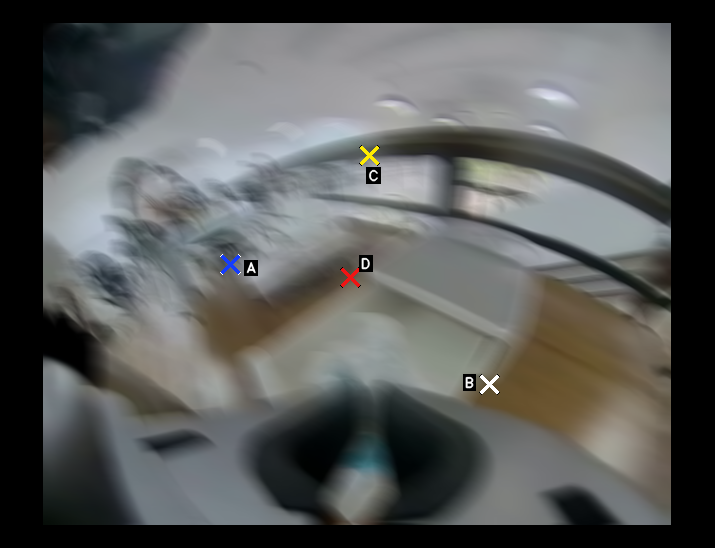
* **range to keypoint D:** 16.1 inches
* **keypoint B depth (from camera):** 6.7 inches
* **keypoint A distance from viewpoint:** 102.9 inches
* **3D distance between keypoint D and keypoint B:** 12.8 inches
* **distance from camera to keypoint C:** 23.6 inches
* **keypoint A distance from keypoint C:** 113.2 inches
